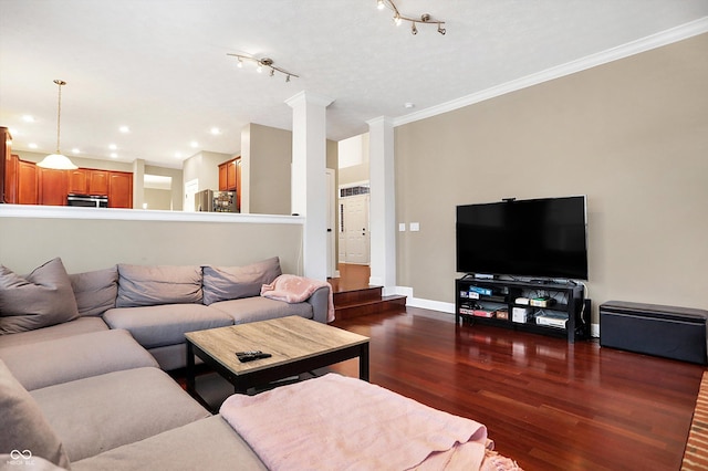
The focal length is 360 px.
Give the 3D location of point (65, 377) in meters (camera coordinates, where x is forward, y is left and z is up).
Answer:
(1.62, 1.28, -0.63)

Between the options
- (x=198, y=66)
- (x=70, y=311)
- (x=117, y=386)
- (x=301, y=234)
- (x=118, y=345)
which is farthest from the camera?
(x=301, y=234)

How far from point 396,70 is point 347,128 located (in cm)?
214

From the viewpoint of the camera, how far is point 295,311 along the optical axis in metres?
3.31

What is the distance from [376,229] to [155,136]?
4.29 metres

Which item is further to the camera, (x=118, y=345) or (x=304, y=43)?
(x=304, y=43)

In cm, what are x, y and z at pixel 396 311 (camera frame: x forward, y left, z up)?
(503, -59, -105)

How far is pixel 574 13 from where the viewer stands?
2.95 meters

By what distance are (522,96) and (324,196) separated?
264 centimetres

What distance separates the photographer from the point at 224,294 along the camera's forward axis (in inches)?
135

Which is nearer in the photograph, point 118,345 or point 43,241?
point 118,345

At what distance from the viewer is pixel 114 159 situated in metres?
8.17

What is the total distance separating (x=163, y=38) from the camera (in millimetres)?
3262

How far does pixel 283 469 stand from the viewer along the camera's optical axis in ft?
3.04

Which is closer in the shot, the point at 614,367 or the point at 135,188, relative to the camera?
the point at 614,367

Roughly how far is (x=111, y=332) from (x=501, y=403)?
8.11 ft

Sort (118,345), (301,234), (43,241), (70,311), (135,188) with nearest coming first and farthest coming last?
1. (118,345)
2. (70,311)
3. (43,241)
4. (301,234)
5. (135,188)

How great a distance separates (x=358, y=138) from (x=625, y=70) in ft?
18.9

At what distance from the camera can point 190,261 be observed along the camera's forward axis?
3826mm

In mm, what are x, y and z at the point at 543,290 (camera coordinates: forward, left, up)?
(3826, -1993, -575)

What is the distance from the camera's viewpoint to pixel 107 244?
3363 millimetres

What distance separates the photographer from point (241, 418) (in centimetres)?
114

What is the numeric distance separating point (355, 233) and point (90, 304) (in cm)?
751
